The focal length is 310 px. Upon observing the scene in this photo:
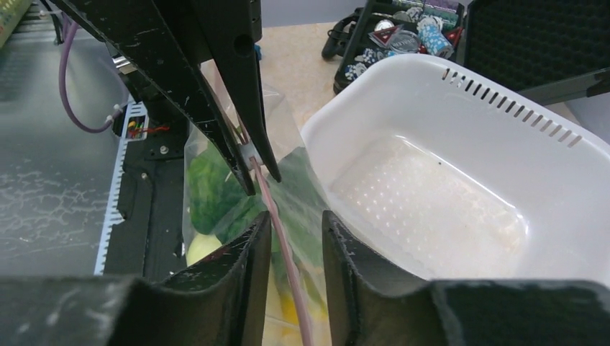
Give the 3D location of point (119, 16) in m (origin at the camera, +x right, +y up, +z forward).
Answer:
(-0.055, 0.047, 0.091)

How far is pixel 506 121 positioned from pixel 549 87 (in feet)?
0.29

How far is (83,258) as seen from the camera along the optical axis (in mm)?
429

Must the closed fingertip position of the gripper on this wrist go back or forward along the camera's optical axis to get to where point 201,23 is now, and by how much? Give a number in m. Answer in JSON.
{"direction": "back", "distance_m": 0.045}

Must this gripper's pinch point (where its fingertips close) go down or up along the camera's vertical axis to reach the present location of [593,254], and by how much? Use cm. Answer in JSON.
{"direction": "down", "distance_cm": 6.4}

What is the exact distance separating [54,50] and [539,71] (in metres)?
0.92

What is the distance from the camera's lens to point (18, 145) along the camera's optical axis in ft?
1.72

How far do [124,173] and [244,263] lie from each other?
0.50 metres

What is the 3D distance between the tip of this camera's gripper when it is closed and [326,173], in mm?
336

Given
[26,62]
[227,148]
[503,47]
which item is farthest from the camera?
[26,62]

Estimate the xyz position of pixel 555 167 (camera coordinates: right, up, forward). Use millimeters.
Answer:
(330, 10, 404)

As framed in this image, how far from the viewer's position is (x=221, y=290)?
6.3 centimetres

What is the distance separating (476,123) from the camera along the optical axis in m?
0.45

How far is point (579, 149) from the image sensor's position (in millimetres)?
374

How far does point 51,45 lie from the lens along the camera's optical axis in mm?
665

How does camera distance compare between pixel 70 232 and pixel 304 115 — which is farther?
pixel 304 115

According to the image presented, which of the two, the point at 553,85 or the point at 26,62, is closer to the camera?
the point at 553,85

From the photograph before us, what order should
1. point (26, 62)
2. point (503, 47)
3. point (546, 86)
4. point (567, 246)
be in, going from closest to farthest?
1. point (567, 246)
2. point (546, 86)
3. point (503, 47)
4. point (26, 62)

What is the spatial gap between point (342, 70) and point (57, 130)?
521 mm

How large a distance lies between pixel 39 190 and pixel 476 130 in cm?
67.4

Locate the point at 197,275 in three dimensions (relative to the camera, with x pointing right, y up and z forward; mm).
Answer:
(-26, -24, 76)

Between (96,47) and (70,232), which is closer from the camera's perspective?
(70,232)

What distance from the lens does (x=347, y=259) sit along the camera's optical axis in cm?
9.1

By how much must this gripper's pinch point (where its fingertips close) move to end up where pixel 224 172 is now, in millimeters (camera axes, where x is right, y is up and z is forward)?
(-50, 22, 61)

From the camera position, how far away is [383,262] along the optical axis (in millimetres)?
90

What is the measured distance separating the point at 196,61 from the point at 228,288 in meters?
0.09

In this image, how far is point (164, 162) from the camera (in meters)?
0.51
